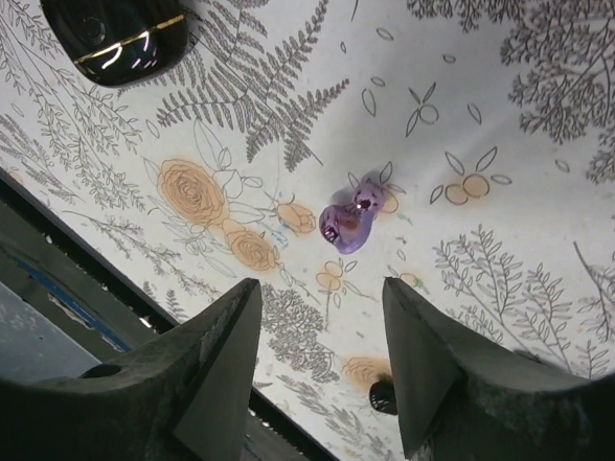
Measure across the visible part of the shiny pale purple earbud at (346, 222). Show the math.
Physical size ≈ 2.9 cm
Edges: (328, 241), (381, 189)
Size in the image = √((381 − 328)² + (241 − 189)²) = 74 px
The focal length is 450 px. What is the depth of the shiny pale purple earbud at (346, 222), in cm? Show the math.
Distance = focal length × physical size ÷ size in the image = 450 × 2.9 ÷ 74 = 17.6 cm
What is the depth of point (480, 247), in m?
0.178
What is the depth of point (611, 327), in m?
0.178
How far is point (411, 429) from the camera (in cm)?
10.4
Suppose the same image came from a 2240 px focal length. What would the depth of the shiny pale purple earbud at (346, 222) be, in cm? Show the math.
Distance = focal length × physical size ÷ size in the image = 2240 × 2.9 ÷ 74 = 87.8 cm
